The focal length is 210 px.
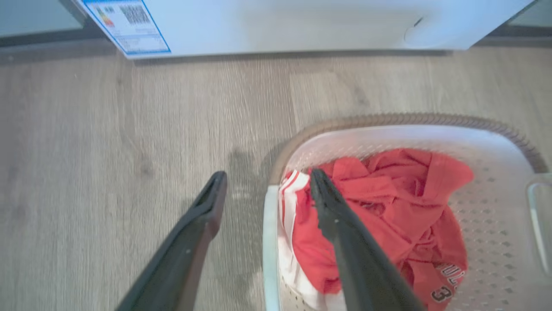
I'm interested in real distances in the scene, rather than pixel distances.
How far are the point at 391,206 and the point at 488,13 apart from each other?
0.324 m

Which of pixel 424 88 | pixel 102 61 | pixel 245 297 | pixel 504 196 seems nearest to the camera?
pixel 504 196

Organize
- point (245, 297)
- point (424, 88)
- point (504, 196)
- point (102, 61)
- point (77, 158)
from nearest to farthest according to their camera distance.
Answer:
point (504, 196) → point (245, 297) → point (77, 158) → point (102, 61) → point (424, 88)

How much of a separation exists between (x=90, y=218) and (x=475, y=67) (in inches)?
29.69

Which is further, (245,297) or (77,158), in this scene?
(77,158)

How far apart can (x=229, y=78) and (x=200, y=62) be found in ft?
0.190

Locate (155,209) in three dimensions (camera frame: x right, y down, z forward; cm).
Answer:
(-17.6, 8.9, 30.6)

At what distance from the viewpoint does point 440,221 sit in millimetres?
293

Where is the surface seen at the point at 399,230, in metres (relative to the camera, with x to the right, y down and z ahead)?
(0.157, 0.102, 0.262)

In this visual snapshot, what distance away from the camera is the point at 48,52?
1.135ft

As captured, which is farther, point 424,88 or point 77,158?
point 424,88

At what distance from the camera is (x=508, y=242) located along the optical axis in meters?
0.222

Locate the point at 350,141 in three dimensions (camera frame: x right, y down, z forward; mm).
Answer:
(84, -9, 236)

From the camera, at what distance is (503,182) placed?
23.2cm

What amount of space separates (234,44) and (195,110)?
12.0 centimetres

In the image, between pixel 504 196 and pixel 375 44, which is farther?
pixel 375 44

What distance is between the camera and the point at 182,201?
311 mm

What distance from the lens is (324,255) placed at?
255 mm

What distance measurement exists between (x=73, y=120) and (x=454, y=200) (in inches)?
23.12

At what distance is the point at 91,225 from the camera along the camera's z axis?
295mm

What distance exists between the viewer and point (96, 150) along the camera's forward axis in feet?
1.050

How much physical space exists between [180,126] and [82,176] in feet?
0.537

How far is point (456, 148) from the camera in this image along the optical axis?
9.68 inches
